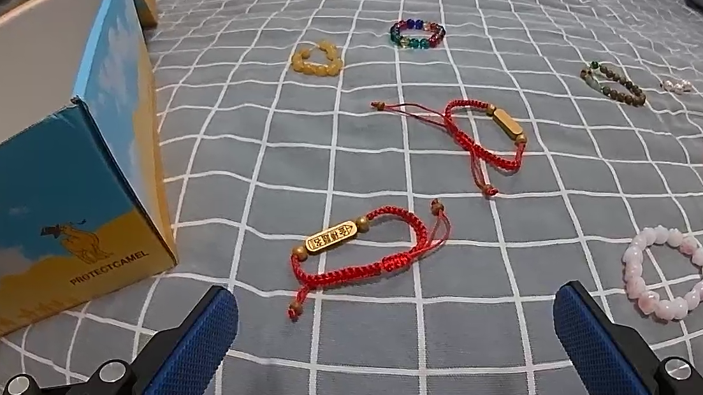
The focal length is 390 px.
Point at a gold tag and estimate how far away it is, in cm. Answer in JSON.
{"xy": [334, 235], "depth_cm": 20.9}
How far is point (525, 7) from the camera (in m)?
0.486
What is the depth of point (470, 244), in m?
0.210
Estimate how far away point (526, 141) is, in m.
0.269
